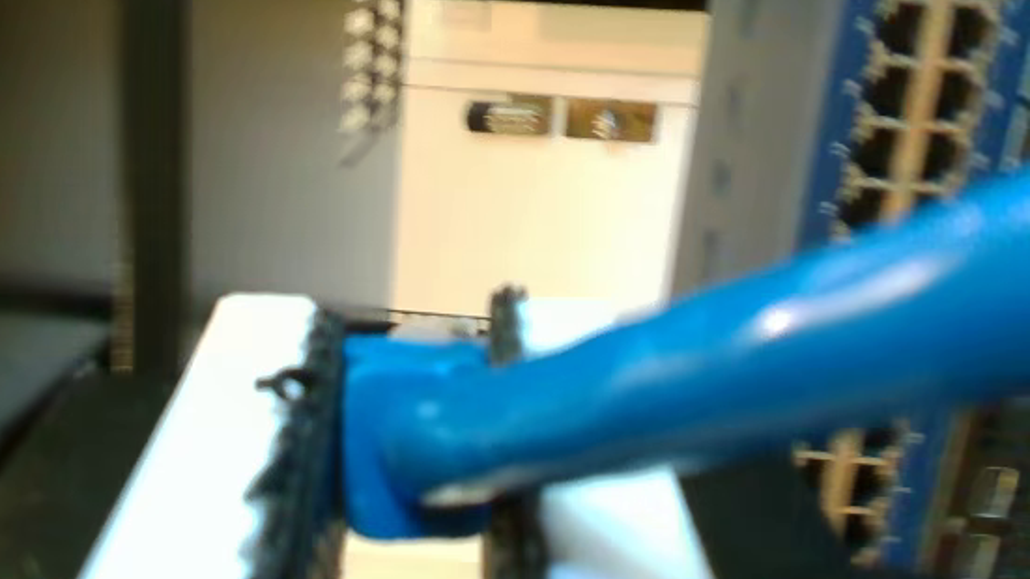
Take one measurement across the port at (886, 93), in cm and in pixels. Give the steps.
True span ~ 1.1 cm
Edge pixels: (886, 68), (886, 116)
Apparent span = 116 - 68 = 48 px
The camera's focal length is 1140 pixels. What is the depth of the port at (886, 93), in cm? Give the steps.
Depth = focal length * true span / apparent span = 1140 * 1.1 / 48 = 26.1 cm
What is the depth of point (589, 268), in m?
2.96
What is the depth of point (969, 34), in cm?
25.3
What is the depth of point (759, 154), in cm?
33.0
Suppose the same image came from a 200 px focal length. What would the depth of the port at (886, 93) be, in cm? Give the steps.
Depth = focal length * true span / apparent span = 200 * 1.1 / 48 = 4.6 cm
